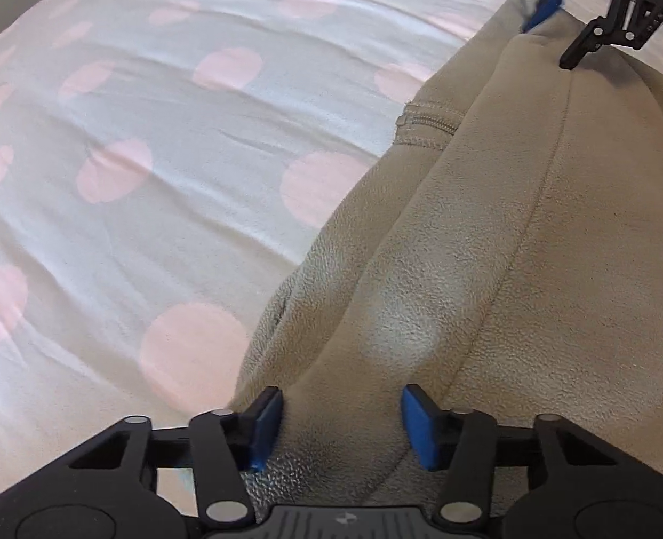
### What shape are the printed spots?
The printed spots are round.

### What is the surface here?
It is a pale, slightly wrinkled cloth with a pink pattern.

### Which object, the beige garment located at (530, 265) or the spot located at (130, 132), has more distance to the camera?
the spot located at (130, 132)

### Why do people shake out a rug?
People shake out a rug to get rid of dust and crumbs.

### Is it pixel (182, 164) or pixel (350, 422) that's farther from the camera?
pixel (182, 164)

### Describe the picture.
A black gripper with blue-padded fingers is over a brownish-beige fabric item with seams and a zipper, lying on a pale patterned cloth, with part of another gripper at the top right.

